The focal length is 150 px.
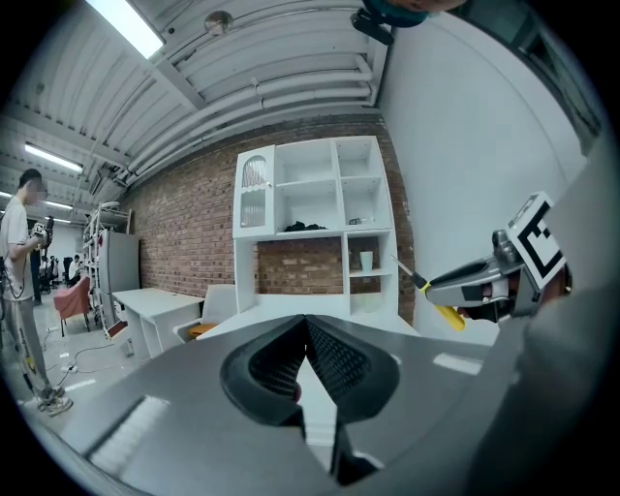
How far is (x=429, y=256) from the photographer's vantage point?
88.2 centimetres

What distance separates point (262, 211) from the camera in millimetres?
901

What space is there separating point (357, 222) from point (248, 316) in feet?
3.086

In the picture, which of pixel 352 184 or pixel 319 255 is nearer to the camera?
pixel 352 184

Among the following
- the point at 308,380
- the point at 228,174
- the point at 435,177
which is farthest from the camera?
the point at 228,174

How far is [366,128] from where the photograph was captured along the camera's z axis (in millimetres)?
1210

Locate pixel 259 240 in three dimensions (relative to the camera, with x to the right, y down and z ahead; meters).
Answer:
(-0.399, -0.046, 1.130)

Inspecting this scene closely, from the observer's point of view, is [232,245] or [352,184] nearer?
[352,184]

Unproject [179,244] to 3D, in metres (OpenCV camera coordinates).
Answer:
(-1.529, -0.023, 1.397)

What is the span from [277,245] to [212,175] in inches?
45.76

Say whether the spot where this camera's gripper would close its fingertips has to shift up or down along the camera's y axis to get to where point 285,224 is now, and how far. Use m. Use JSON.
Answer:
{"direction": "up", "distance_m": 0.219}

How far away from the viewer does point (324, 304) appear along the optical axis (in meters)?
1.039

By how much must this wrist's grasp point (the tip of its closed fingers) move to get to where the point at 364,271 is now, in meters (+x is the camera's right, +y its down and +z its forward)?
(0.340, 0.105, 0.768)

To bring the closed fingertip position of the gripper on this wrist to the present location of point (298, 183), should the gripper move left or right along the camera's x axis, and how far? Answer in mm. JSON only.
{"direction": "left", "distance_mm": 75}

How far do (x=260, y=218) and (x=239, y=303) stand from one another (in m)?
0.596

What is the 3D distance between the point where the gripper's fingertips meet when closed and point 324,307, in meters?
0.962

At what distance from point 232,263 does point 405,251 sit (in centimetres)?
153.5

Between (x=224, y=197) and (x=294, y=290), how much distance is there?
1.158 m

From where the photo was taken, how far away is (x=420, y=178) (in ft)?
2.918

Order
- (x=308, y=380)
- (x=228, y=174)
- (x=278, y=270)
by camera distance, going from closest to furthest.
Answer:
(x=308, y=380) < (x=278, y=270) < (x=228, y=174)

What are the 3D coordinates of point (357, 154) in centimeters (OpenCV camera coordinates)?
(39.0, -73.9, 102.7)

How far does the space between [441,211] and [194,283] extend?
2263 mm

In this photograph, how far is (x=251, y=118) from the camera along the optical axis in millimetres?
1202

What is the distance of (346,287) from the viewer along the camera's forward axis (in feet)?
2.792

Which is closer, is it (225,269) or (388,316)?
(388,316)

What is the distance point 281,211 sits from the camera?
1013 mm

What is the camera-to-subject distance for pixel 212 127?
3.856 ft
